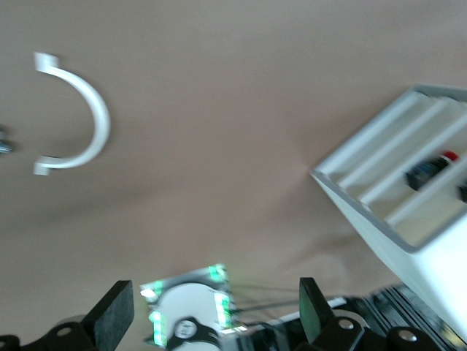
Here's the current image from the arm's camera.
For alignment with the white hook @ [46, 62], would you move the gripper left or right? left
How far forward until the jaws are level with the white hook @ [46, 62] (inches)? 10.8in
